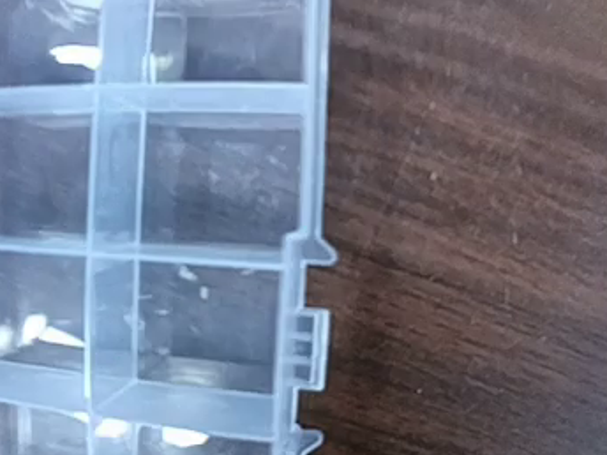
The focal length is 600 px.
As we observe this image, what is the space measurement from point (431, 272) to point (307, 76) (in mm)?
40

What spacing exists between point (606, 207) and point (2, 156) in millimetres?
115

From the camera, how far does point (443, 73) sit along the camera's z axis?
0.103 meters

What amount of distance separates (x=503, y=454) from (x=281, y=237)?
5.9 cm

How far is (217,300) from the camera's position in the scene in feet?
0.342

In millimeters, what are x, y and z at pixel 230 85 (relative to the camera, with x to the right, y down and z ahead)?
(-12, -23, 96)

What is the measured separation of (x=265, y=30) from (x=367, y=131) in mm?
25

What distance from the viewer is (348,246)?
104mm

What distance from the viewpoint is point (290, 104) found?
0.325 ft

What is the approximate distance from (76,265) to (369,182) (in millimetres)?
55

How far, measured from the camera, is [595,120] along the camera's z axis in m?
0.102

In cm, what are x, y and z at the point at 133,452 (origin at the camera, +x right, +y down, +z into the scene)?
(-3.2, 4.2, 10.4)

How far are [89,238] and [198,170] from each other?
2.3cm

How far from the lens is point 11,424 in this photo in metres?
0.106

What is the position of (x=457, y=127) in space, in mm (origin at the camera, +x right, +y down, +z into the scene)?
(27, -18, 103)

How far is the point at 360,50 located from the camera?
10.4 centimetres

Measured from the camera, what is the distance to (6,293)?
10.6 centimetres

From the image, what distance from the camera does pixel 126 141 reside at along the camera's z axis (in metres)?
0.102
